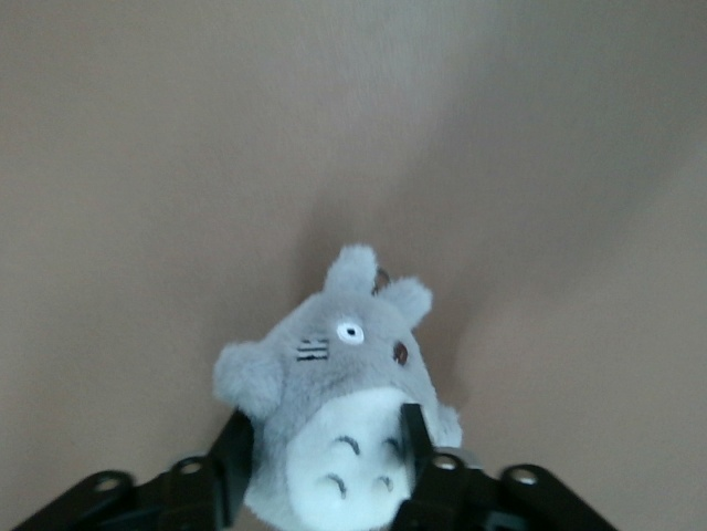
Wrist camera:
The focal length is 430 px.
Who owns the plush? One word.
Unknown
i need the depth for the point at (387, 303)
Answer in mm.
166 mm
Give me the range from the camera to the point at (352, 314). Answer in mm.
152 mm
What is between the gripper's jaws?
A grey and white plush toy
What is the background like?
It is a plain, beige-brown surface with soft shadows.
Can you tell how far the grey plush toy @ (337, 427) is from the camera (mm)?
131 mm
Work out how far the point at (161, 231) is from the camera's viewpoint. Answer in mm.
200 mm
